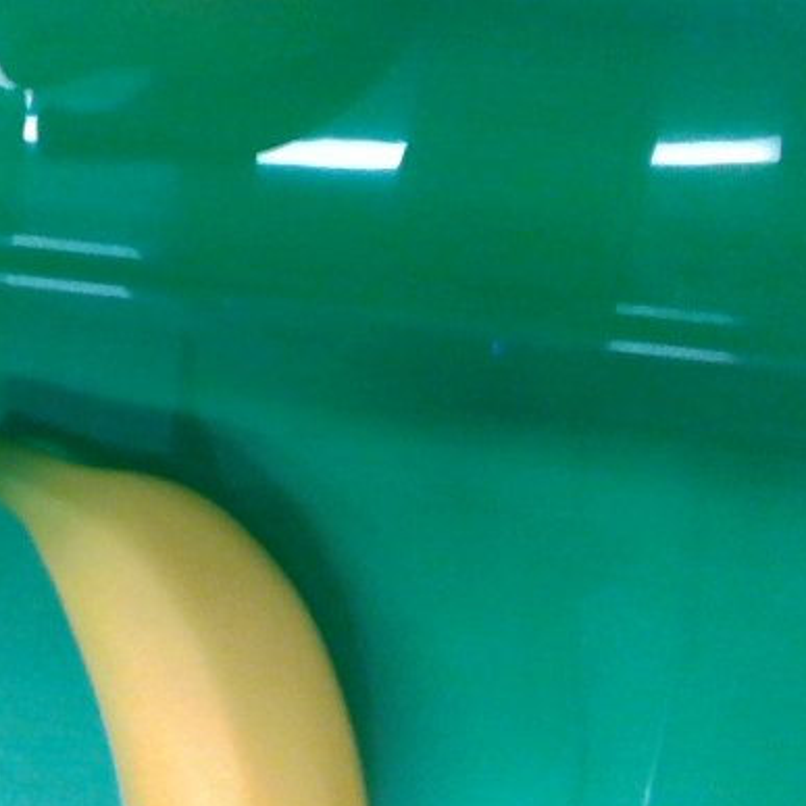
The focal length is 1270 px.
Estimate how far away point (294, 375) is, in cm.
22.2
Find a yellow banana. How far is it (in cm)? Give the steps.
Pixel: (211, 700)
Edge pixels: (95, 694), (300, 601)
Apparent size = √((300 − 95)² + (694 − 601)²) = 225 px
Physical size ≈ 3.6 cm
Depth = focal length × physical size ÷ apparent size = 1270 × 3.6 ÷ 225 = 20.3 cm
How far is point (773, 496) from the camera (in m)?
0.22
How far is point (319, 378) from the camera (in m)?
0.22
